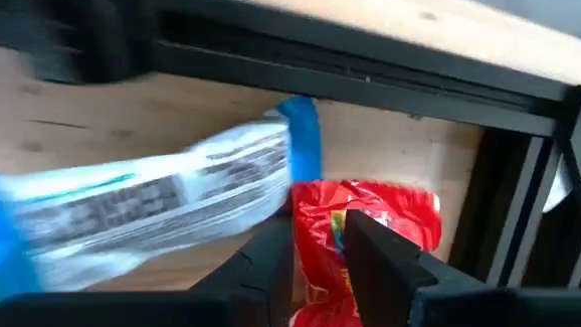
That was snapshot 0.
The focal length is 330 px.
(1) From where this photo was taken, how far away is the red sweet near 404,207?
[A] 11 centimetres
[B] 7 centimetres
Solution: A
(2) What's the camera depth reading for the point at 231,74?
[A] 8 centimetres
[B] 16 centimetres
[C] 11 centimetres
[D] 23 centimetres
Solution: A
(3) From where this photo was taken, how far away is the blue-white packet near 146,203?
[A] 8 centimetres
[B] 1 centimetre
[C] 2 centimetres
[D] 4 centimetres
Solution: A
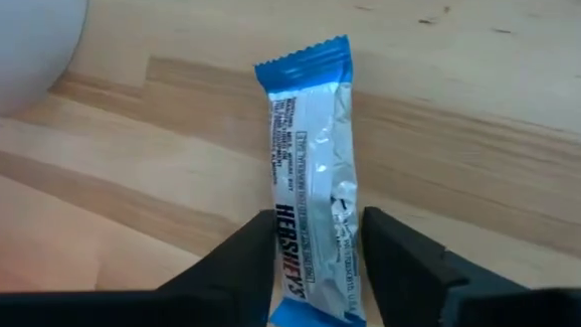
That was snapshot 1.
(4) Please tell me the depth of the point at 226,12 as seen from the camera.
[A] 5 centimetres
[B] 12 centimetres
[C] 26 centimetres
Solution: B
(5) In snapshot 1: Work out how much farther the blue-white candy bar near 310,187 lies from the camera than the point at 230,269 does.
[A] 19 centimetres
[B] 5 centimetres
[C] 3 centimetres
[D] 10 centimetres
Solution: C
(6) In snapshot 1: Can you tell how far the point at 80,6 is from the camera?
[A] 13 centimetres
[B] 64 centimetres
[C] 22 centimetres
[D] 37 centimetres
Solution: A
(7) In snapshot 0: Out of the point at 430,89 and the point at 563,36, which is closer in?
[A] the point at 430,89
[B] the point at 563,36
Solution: A
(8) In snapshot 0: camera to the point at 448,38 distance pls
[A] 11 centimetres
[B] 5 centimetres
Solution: A
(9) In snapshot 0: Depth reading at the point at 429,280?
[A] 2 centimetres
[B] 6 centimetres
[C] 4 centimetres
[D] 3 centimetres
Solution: B
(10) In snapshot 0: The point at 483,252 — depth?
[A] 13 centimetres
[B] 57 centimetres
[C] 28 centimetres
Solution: A
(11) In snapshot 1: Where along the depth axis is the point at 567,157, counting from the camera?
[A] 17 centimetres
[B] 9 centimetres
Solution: B
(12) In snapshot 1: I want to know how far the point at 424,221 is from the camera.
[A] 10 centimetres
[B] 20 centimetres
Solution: A
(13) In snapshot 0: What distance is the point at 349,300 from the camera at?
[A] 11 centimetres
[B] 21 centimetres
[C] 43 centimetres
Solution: A
